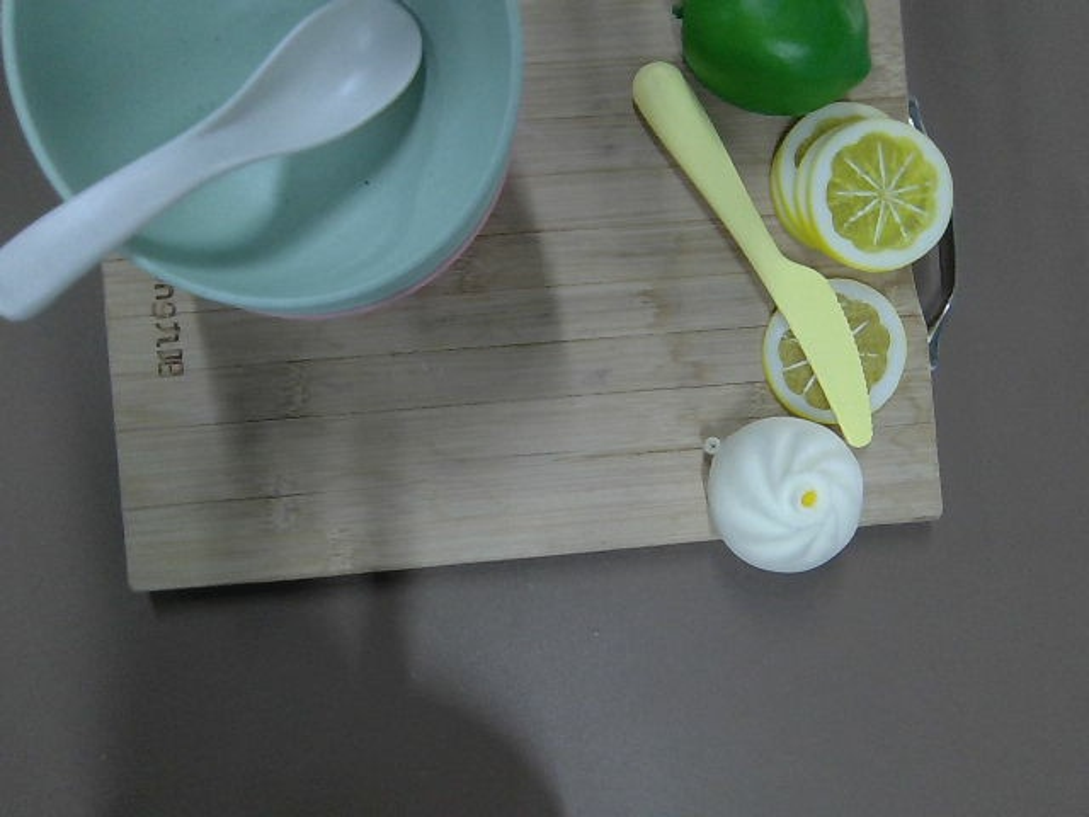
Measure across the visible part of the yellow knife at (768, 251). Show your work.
Physical span: about 16.5 cm
Edge pixels: (651, 64), (870, 414)
Apparent span = sqrt((870 - 651)^2 + (414 - 64)^2) = 413 px
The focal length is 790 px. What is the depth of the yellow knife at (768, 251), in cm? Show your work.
Distance = focal length * physical span / apparent span = 790 * 16.5 / 413 = 31.6 cm
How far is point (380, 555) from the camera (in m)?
0.316
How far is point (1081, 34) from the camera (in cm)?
33.8
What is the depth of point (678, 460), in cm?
32.0
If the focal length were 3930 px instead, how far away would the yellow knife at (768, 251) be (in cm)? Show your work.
Distance = focal length * physical span / apparent span = 3930 * 16.5 / 413 = 157.0 cm
